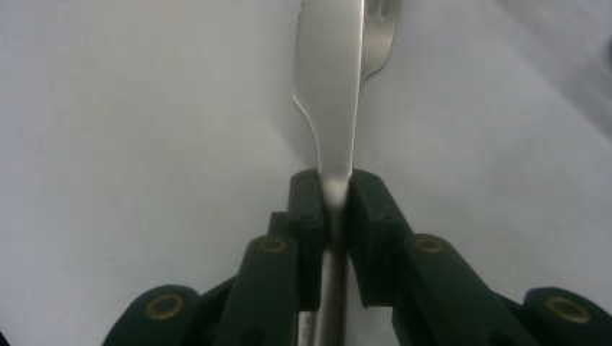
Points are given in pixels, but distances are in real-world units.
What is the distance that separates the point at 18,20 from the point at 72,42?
0.03 meters

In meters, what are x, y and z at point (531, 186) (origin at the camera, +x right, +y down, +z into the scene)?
(0.086, 0.005, 0.118)

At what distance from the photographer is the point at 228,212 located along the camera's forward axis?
126 millimetres

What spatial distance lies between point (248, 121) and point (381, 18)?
6.3 centimetres

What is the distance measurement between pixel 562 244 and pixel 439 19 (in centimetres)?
9.9

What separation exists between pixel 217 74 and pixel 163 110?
0.03 meters

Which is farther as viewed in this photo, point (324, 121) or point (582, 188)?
point (582, 188)

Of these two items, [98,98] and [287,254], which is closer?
[287,254]

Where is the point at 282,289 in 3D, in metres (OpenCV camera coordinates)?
(-0.004, 0.020, 0.055)

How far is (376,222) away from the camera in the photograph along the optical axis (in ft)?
0.23

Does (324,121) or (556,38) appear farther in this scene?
(556,38)

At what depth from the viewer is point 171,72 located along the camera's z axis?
0.440ft

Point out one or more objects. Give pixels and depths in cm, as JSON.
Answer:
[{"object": "silver table knife", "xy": [328, 87], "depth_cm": 9.2}, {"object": "silver fork", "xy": [383, 29], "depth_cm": 10.3}]

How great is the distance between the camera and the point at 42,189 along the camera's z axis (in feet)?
0.44

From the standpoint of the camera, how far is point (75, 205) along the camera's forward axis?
13.1 cm

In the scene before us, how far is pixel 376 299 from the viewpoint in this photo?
73 millimetres

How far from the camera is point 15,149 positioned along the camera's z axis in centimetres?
13.6

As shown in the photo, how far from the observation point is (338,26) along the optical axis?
0.297 feet
